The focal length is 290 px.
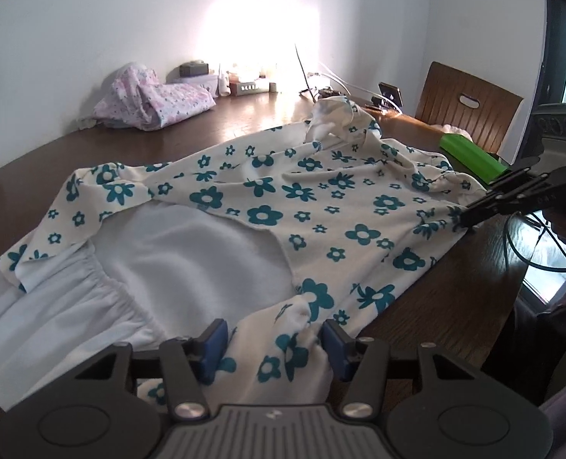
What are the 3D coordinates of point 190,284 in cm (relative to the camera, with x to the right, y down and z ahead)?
(-6.2, 3.6, 18.2)

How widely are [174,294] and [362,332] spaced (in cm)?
12.4

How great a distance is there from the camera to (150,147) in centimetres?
40.3

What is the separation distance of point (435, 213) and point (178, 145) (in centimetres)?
35.9

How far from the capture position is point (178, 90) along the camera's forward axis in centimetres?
50.7

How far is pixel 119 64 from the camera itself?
0.54 m

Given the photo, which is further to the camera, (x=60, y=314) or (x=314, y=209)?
(x=314, y=209)

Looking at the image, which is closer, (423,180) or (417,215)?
(417,215)

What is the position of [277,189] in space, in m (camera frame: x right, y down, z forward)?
(-0.005, -0.039, 0.281)

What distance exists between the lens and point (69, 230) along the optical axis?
0.20m

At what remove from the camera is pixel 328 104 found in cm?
37.7

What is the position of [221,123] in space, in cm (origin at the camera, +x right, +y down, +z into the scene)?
(-10.9, -19.5, 48.9)

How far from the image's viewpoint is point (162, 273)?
189mm

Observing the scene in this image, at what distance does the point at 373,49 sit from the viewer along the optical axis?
953 mm

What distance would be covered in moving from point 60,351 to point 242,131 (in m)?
0.41

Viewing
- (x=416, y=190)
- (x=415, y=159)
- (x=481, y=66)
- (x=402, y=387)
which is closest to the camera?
(x=402, y=387)

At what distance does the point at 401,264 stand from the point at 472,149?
14.37 inches

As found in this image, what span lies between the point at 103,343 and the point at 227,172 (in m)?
0.21

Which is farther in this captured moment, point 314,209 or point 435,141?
point 435,141

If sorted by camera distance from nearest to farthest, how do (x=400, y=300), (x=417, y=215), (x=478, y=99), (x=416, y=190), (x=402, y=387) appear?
1. (x=402, y=387)
2. (x=400, y=300)
3. (x=417, y=215)
4. (x=416, y=190)
5. (x=478, y=99)

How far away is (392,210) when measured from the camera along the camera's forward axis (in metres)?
0.26

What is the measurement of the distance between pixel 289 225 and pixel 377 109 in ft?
1.79

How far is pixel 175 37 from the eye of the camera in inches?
22.94
